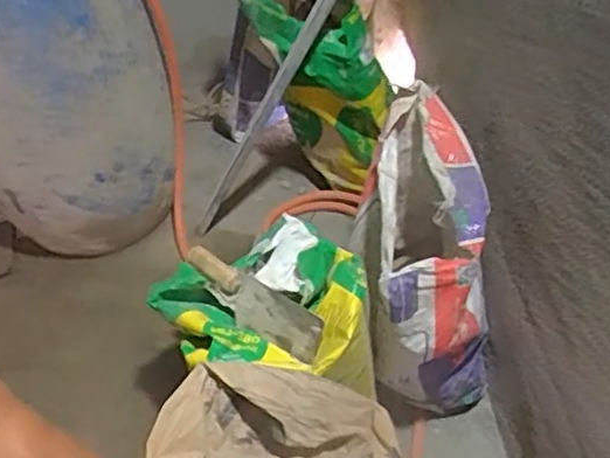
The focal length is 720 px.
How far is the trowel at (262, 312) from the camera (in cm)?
111.0
